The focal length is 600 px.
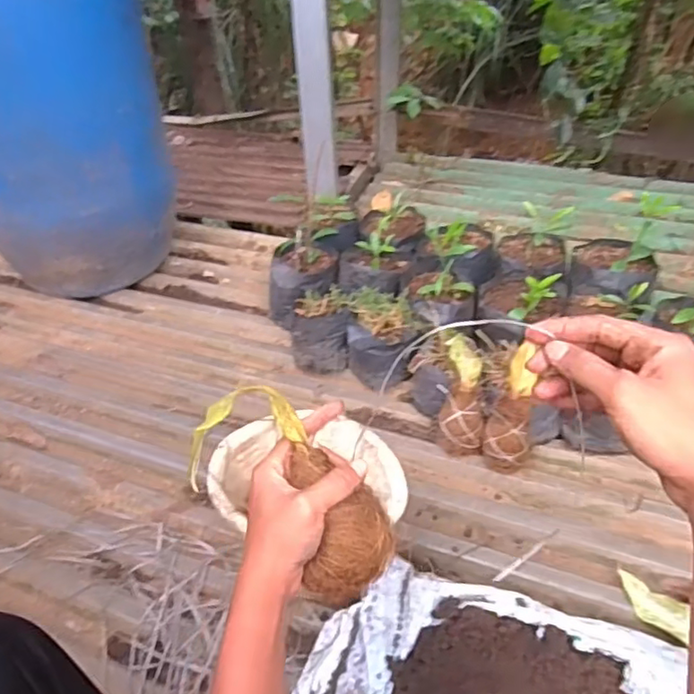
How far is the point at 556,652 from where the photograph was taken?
71.7 cm

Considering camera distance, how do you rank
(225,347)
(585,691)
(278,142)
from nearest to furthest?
(585,691), (225,347), (278,142)

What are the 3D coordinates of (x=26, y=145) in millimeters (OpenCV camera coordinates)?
(-616, -387, 1123)

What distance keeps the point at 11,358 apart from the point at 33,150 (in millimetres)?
421

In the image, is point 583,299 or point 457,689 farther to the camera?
point 583,299

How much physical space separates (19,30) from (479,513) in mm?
1120

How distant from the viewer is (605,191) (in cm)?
164.2

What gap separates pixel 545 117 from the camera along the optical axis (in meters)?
1.194

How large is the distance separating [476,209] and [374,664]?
122.6cm

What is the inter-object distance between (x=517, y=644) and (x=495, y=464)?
0.287 metres

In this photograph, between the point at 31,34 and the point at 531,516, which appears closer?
the point at 531,516

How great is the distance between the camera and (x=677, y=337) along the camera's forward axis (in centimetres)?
36.1

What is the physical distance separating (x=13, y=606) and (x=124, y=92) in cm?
94.3

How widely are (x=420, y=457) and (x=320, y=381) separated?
0.256 metres

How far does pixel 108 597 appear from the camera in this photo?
2.738 feet

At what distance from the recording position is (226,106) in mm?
2294

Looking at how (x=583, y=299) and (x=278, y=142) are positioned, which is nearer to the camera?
(x=583, y=299)

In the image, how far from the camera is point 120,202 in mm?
1253

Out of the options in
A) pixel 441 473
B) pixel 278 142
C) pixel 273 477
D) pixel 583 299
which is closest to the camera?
pixel 273 477

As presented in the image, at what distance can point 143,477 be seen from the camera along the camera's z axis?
3.287 feet

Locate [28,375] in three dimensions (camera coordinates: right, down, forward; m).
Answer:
(-0.637, 0.056, 1.180)

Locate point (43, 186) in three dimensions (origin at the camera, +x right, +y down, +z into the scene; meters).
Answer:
(-0.606, -0.319, 1.169)

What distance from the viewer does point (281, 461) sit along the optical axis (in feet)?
1.586
